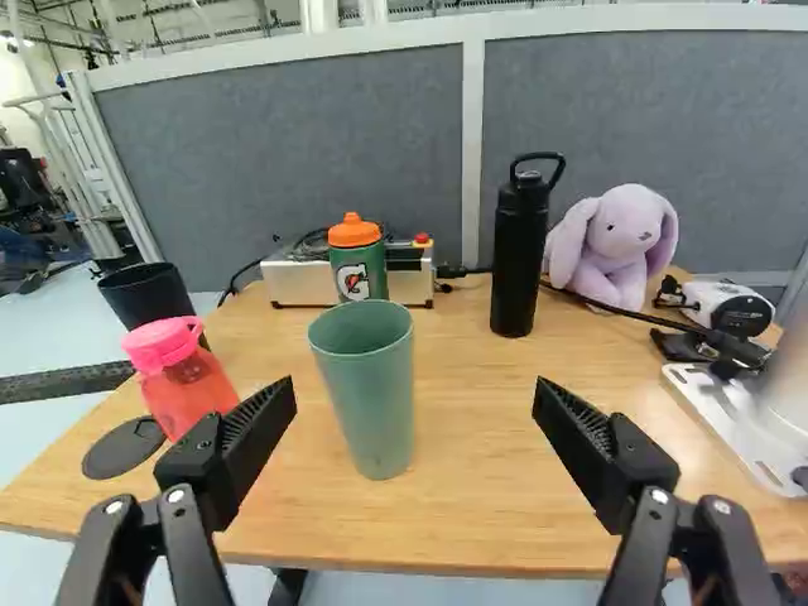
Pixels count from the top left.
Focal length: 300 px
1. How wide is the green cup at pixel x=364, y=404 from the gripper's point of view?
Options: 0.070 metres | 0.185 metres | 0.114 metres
0.070 metres
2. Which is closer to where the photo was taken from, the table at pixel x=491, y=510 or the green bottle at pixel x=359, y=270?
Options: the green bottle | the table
the table
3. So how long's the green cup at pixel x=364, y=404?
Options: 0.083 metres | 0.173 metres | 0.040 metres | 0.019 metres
0.173 metres
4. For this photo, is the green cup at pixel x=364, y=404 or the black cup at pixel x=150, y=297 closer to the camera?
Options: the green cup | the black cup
the green cup
